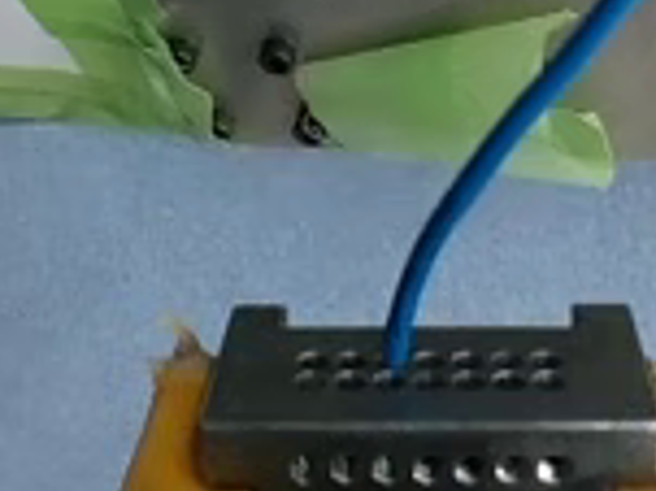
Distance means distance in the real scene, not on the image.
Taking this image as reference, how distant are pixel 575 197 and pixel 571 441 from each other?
0.987 feet

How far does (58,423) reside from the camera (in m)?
0.545

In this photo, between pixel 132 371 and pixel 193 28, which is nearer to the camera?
pixel 193 28

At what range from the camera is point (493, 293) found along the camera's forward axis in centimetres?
44.7

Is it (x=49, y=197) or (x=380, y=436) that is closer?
(x=380, y=436)

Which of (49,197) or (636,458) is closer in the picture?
(636,458)

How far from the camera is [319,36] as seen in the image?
352mm

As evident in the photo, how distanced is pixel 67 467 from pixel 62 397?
5.0 cm

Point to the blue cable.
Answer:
(610, 15)

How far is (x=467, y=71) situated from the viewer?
13.36 inches

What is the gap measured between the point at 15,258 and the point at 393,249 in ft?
0.457

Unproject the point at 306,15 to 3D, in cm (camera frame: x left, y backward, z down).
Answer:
(0.6, -34.6, -6.1)

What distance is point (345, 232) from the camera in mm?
437

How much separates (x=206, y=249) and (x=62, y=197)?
5.2 cm

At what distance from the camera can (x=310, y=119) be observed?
1.228 ft

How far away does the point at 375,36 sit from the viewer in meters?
0.346

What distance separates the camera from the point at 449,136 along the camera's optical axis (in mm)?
357

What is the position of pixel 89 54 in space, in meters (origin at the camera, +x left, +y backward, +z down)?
(0.070, -0.389, -0.056)
